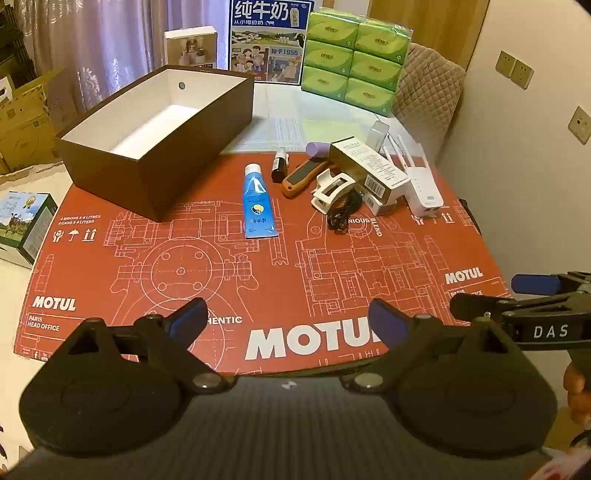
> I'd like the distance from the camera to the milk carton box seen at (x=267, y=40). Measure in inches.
24.8 inches
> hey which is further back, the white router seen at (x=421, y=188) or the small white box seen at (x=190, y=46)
The small white box
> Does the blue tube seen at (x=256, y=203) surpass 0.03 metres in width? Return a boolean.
True
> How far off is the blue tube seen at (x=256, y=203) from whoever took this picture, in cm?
41.7 centimetres
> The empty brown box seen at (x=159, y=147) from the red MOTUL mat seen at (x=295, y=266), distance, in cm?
24.2 centimetres
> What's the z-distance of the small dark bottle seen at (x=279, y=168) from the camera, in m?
0.458 metres
